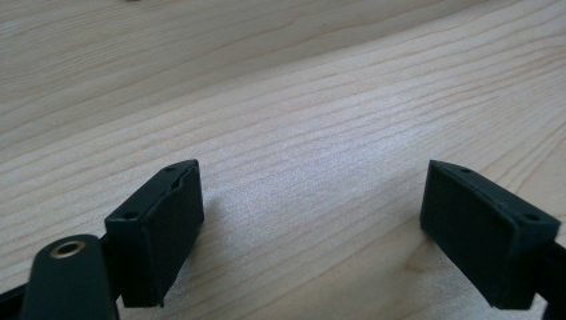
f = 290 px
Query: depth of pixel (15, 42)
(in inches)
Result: ~5.9 inches
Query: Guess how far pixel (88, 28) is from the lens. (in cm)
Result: ~15.4 centimetres
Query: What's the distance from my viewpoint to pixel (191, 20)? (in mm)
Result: ~156 millimetres
